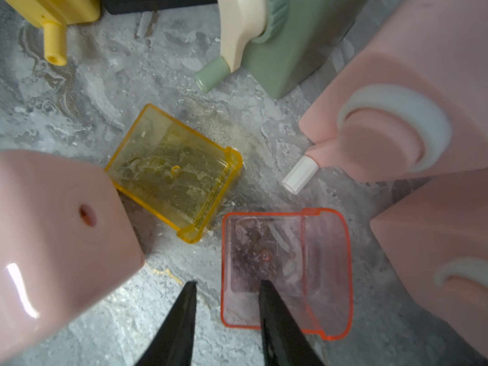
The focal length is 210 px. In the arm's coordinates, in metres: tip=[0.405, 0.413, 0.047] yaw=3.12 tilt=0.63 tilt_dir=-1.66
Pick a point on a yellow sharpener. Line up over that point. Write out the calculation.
Yellow sharpener: at (52, 10)
Going straight down, the gripper lands at: (228, 273)
Gap right in the image ≈ -0.104 m
Gap up in the image ≈ 0.140 m
Image right, in the arm's axes = (cos(yaw), sin(yaw)) = (cos(3.12), sin(3.12)) = (-1.000, 0.022)
Image up, in the arm's axes = (-sin(yaw), cos(yaw)) = (-0.022, -1.000)
Move = gap right × image right + gap up × image up = -0.104 × (-1.000, 0.022) + 0.140 × (-0.022, -1.000) = (0.101, -0.142) m
Goal = tip + move = (0.405, 0.413) + (0.101, -0.142) = (0.506, 0.271) m
Length of the move = √(0.101² + (-0.142)²) = 0.174 m
Already lined up (within 0.02 m)? 0.174 ≥ 0.02, so no
